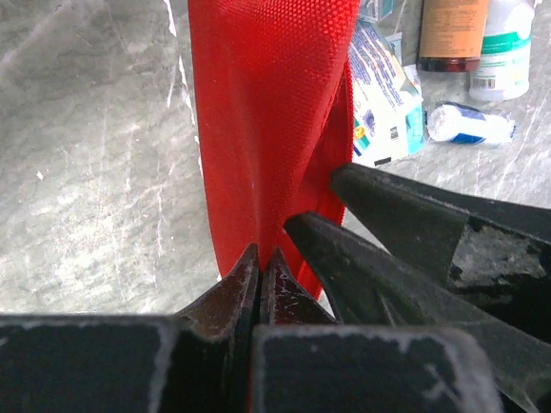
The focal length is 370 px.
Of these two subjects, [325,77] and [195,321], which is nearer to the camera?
[195,321]

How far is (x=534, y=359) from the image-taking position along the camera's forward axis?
0.080 metres

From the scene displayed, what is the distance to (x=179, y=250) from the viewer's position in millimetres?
268

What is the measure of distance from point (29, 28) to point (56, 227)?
0.110 metres

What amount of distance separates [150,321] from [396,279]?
0.257 ft

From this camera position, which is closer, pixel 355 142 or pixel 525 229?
pixel 525 229

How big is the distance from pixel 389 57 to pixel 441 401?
284mm

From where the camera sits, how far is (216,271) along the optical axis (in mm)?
288

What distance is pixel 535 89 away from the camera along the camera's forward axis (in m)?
0.385

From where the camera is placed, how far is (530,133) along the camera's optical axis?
409 millimetres

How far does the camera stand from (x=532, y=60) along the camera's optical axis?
36.7 cm

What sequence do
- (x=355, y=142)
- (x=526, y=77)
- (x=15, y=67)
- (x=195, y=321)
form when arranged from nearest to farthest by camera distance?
1. (x=195, y=321)
2. (x=15, y=67)
3. (x=355, y=142)
4. (x=526, y=77)

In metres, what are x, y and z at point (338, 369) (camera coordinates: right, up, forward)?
(0.005, -0.014, 0.032)

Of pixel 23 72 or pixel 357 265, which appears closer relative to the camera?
pixel 357 265

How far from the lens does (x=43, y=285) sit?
0.234 meters

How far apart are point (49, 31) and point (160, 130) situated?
0.243 ft

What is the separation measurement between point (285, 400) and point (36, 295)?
258 millimetres

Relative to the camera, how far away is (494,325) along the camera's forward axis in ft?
0.287

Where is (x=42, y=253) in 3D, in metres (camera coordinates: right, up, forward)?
(-0.142, -0.029, 0.227)

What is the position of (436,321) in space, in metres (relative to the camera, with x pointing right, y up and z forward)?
(0.040, -0.029, 0.092)

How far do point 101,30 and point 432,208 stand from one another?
0.191 metres

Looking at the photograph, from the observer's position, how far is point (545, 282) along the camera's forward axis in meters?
0.105

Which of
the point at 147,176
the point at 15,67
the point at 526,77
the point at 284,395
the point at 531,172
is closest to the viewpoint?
the point at 284,395
